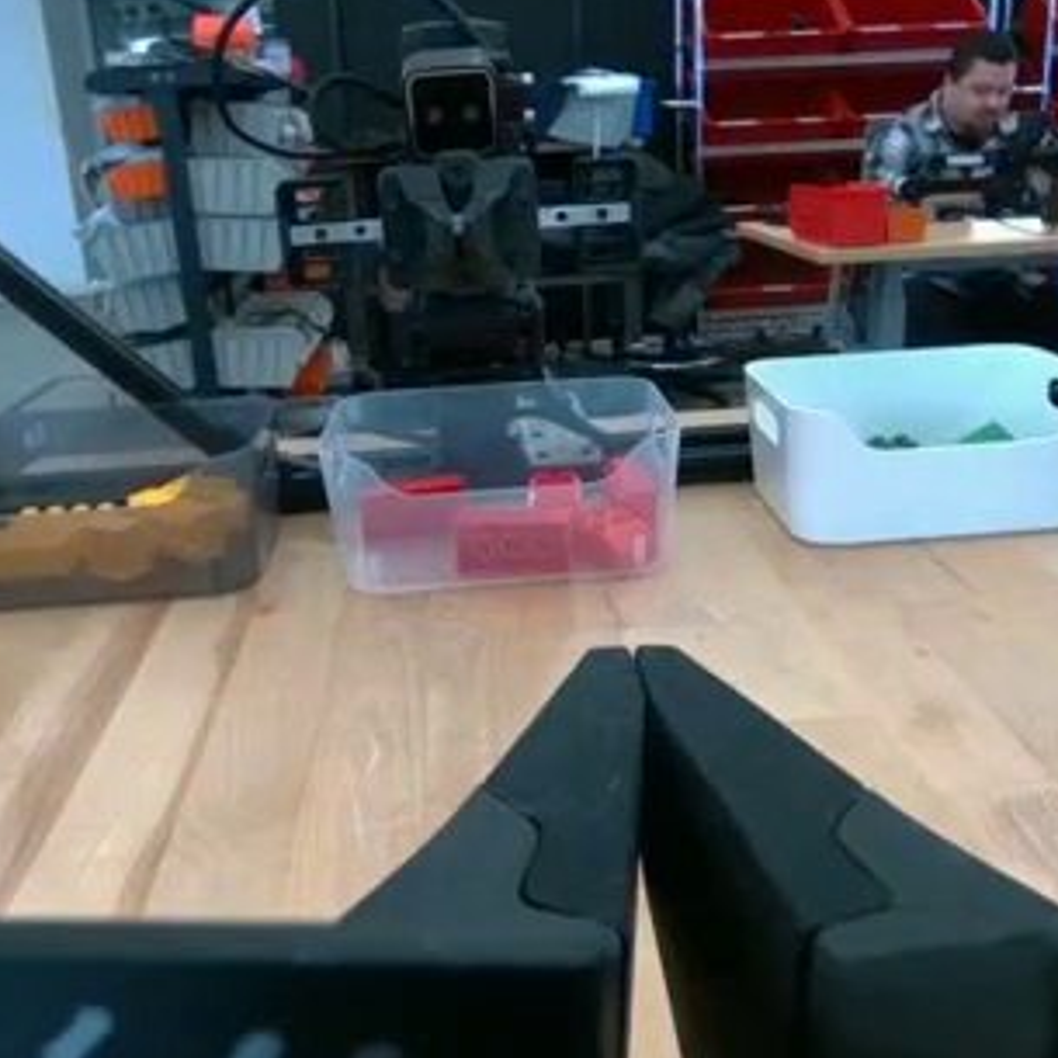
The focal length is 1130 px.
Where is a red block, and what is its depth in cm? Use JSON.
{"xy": [508, 542], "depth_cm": 56.8}
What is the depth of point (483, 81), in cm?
55.3
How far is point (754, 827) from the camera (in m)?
0.069
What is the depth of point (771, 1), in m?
3.751
